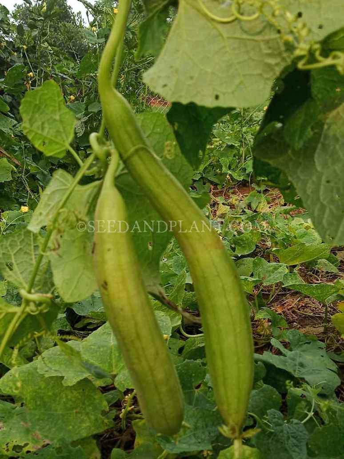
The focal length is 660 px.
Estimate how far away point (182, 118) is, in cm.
67.9
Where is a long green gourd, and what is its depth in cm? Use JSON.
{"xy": [134, 313], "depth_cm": 59.1}
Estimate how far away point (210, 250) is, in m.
0.62
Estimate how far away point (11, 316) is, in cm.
71.9
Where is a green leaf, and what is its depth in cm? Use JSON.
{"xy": [83, 358], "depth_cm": 85.6}
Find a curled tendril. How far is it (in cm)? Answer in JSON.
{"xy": [36, 297], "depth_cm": 67.9}
